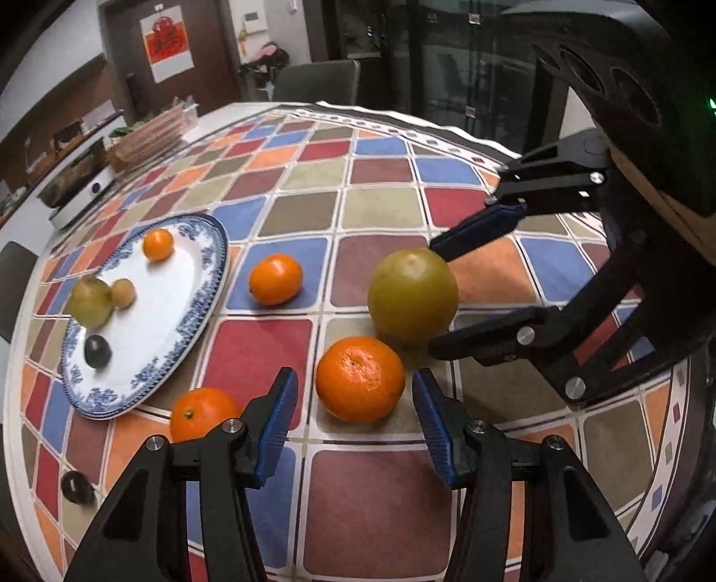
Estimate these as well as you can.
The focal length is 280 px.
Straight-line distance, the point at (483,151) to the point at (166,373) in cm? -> 42.5
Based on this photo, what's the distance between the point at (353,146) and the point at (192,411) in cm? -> 35.2
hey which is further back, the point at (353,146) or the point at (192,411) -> point at (353,146)
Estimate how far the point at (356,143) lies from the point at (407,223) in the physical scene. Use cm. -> 19.8
